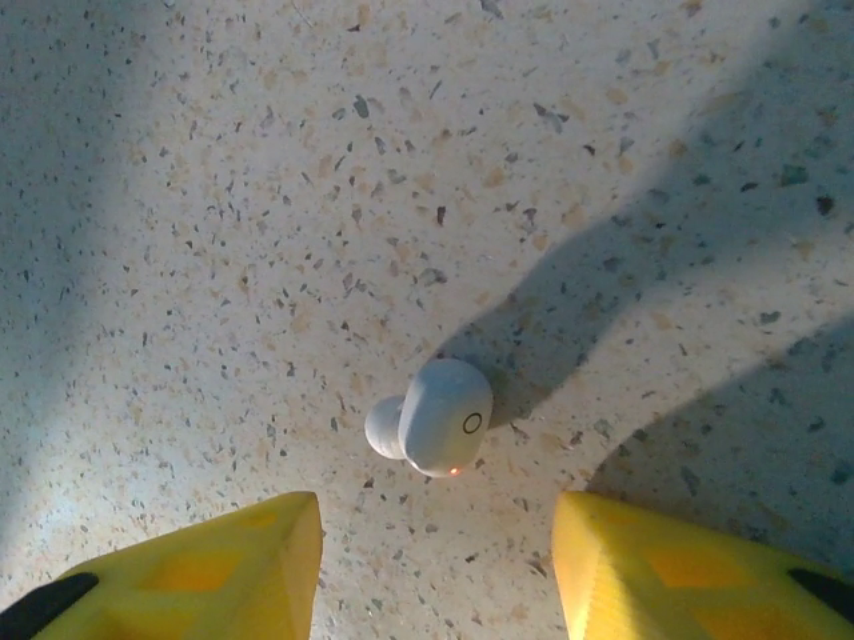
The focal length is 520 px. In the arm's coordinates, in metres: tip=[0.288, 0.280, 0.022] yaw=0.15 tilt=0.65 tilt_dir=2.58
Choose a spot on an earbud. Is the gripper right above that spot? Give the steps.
Earbud: pixel (435, 416)
Going straight down, the gripper lands at: (465, 497)
Gap right in the image ≈ 0.002 m
Gap up in the image ≈ 0.020 m
Image right, in the arm's axes = (cos(yaw), sin(yaw)) = (cos(0.15), sin(0.15)) = (0.989, 0.149)
Image up, in the arm's axes = (-sin(yaw), cos(yaw)) = (-0.149, 0.989)
Move = gap right × image right + gap up × image up = 0.002 × (0.989, 0.149) + 0.020 × (-0.149, 0.989) = (-0.001, 0.020) m
Target = tip + move = (0.288, 0.280) + (-0.001, 0.020) = (0.287, 0.300) m
Distance to move = √((-0.001)² + 0.020²) = 0.02002 m
Lined up (within 0.02 m)? 0.02002 ≥ 0.02, so no
